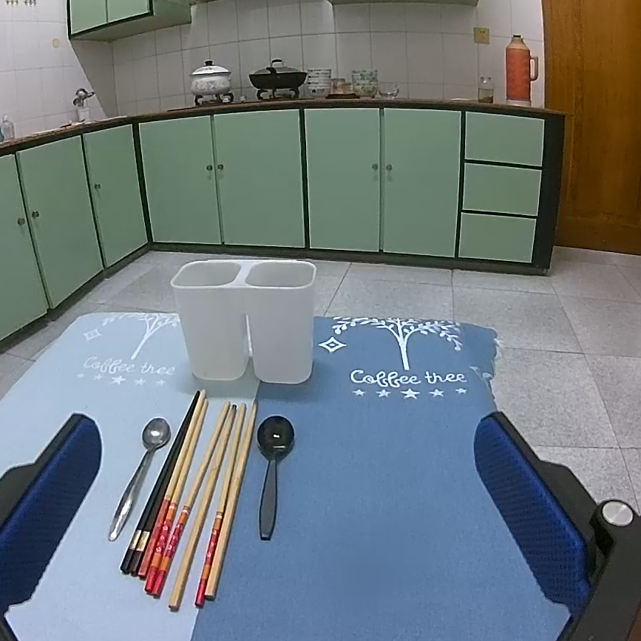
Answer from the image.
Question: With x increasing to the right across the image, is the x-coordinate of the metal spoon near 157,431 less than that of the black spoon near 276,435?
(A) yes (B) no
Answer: (A) yes

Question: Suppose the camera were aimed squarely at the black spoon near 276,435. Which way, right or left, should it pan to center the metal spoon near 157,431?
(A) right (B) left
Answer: (B) left

